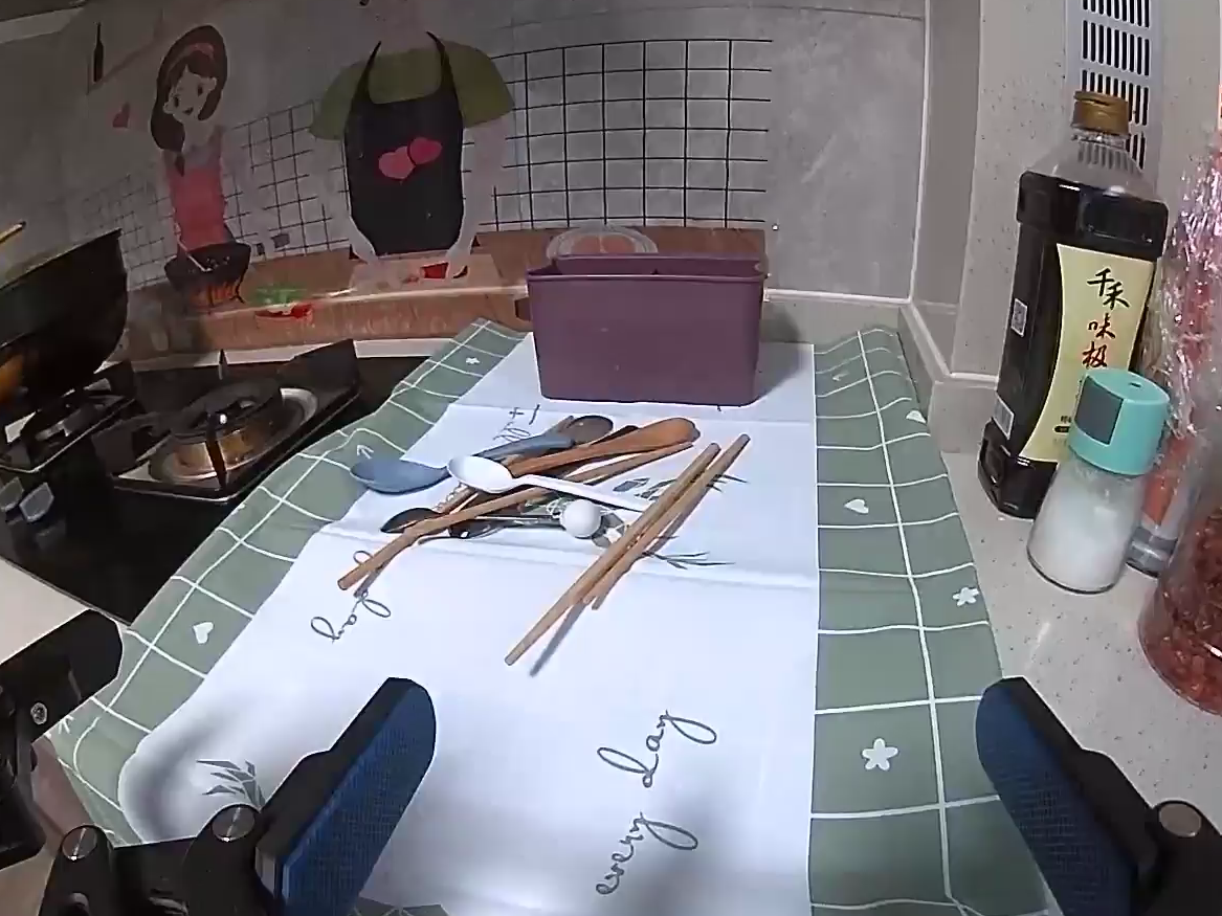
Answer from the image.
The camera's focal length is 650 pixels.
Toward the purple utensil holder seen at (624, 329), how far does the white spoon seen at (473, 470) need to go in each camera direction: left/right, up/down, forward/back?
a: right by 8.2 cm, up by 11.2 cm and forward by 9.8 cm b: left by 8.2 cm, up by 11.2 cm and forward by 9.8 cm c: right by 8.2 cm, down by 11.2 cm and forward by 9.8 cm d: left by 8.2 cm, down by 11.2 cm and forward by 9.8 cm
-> a
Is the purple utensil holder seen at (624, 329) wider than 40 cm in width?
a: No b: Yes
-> a
